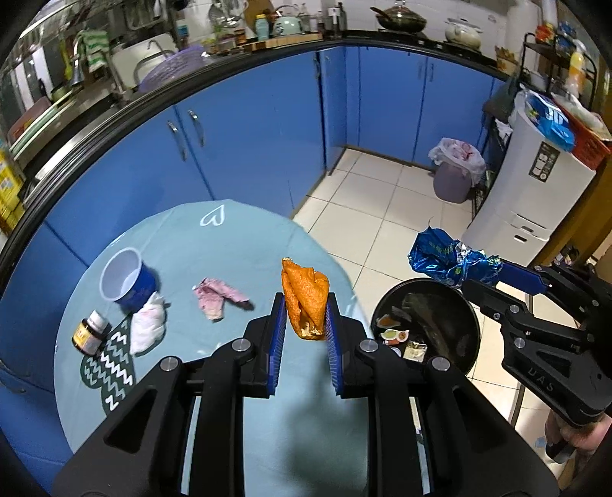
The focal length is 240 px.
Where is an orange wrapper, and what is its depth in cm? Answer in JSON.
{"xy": [306, 298], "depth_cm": 11.0}
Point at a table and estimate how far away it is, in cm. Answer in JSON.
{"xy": [244, 252], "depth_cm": 31.1}
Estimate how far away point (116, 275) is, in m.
0.271
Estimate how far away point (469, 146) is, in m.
1.002
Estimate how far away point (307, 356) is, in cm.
22.3
